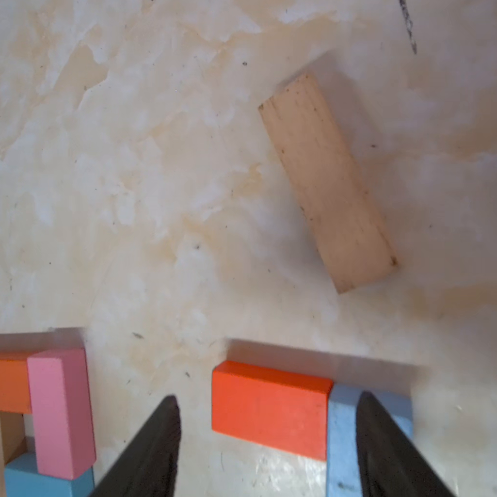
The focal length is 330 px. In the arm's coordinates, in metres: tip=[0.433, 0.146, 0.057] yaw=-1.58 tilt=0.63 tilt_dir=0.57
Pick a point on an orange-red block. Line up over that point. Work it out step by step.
Orange-red block: pixel (272, 408)
Where the gripper would land: (298, 373)
Error right in the picture ≈ -0.009 m
Error up in the picture ≈ -0.013 m
Picture right, in the arm's axes = (cos(yaw), sin(yaw)) = (cos(-1.58), sin(-1.58)) = (-0.009, -1.000)
Picture up, in the arm's axes = (-sin(yaw), cos(yaw)) = (1.000, -0.009)
Move = error right × picture right + error up × picture up = -0.009 × (-0.009, -1.000) + (-0.013) × (1.000, -0.009) = (-0.013, 0.009) m
Target = tip + move = (0.433, 0.146) + (-0.013, 0.009) = (0.420, 0.155) m
Length of the move = √((-0.013)² + 0.009²) = 0.016 m
Lined up before moving (within 0.02 m)? 0.016 < 0.02, so yes
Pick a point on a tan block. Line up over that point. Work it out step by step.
Tan block: pixel (330, 182)
Where the gripper would land: (298, 373)
Error right in the picture ≈ 0.015 m
Error up in the picture ≈ 0.068 m
Picture right, in the arm's axes = (cos(yaw), sin(yaw)) = (cos(-1.58), sin(-1.58)) = (-0.009, -1.000)
Picture up, in the arm's axes = (-sin(yaw), cos(yaw)) = (1.000, -0.009)
Move = error right × picture right + error up × picture up = 0.015 × (-0.009, -1.000) + 0.068 × (1.000, -0.009) = (0.068, -0.016) m
Target = tip + move = (0.433, 0.146) + (0.068, -0.016) = (0.501, 0.130) m
Length of the move = √(0.068² + (-0.016)²) = 0.070 m
Lined up before moving (within 0.02 m)? 0.070 ≥ 0.02, so no
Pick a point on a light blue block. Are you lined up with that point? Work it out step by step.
Light blue block: pixel (341, 450)
Where the gripper would land: (298, 373)
Error right in the picture ≈ 0.018 m
Error up in the picture ≈ -0.022 m
Picture right, in the arm's axes = (cos(yaw), sin(yaw)) = (cos(-1.58), sin(-1.58)) = (-0.009, -1.000)
Picture up, in the arm's axes = (-sin(yaw), cos(yaw)) = (1.000, -0.009)
Move = error right × picture right + error up × picture up = 0.018 × (-0.009, -1.000) + (-0.022) × (1.000, -0.009) = (-0.022, -0.018) m
Target = tip + move = (0.433, 0.146) + (-0.022, -0.018) = (0.411, 0.128) m
Length of the move = √((-0.022)² + (-0.018)²) = 0.028 m
Lined up (within 0.02 m)? 0.028 ≥ 0.02, so no
